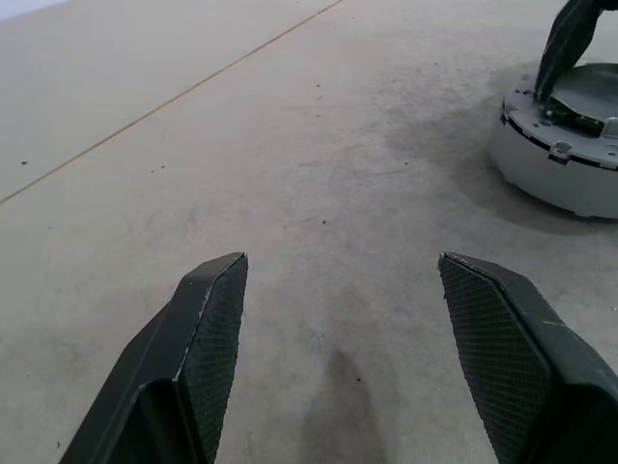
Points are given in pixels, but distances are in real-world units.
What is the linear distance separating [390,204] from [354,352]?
79mm

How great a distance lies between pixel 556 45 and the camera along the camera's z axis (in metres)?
0.17

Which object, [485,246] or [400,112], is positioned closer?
[485,246]

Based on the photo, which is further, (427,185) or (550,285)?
(427,185)

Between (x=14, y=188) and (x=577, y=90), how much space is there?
0.29 metres

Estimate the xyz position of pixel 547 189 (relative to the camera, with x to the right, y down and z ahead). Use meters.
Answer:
(0.106, -0.021, 0.167)

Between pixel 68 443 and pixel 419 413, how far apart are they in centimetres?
10.4

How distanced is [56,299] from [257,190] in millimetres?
98

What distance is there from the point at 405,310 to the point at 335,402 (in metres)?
0.04

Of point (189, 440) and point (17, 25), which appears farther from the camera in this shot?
point (17, 25)

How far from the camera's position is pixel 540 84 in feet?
0.58

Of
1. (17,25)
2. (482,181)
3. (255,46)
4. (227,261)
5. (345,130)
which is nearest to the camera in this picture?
(227,261)

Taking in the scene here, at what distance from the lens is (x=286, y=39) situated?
34.6 cm

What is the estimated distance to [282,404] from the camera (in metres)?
0.12

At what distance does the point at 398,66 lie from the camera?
29.0 centimetres

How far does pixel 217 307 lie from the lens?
76mm

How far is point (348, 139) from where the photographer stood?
221mm

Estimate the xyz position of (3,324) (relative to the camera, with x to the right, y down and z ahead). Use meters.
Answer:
(-0.116, 0.033, 0.142)

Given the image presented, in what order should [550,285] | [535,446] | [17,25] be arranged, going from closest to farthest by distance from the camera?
1. [535,446]
2. [550,285]
3. [17,25]

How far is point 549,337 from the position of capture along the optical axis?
0.202 ft

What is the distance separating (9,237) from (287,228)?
13.2cm

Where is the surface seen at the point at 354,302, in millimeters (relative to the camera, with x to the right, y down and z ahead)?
(17, 24, 141)

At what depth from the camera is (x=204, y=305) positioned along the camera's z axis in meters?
0.07
